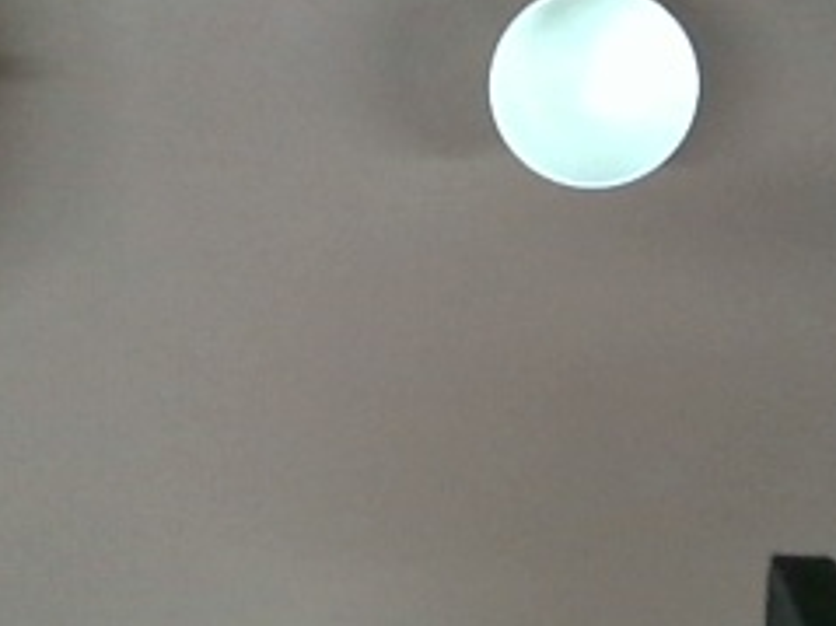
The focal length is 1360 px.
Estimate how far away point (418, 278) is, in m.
0.604
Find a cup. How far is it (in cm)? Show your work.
Pixel: (592, 75)
Edges: (491, 85), (697, 85)
Size in the image = 697 − 491 = 206 px
Actual size ≈ 7.6 cm
Distance = focal length × actual size ÷ size in the image = 1360 × 7.6 ÷ 206 = 50.2 cm
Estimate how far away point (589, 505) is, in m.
0.624
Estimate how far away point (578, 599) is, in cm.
63.4
